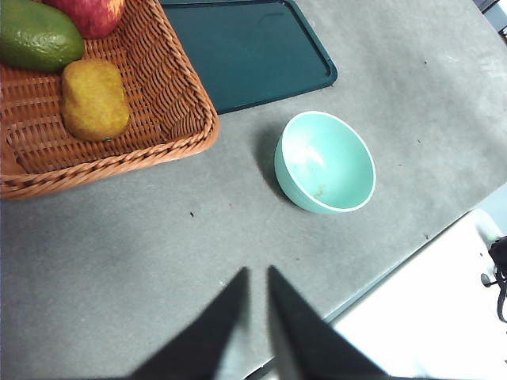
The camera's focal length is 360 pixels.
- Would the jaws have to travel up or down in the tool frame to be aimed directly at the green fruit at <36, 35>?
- Move the gripper up.
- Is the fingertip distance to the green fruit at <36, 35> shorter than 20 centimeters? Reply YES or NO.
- NO
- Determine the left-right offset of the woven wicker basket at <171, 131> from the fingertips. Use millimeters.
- 89 millimeters left.
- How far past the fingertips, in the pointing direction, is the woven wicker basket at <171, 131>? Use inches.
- 9.9 inches along the approach axis.
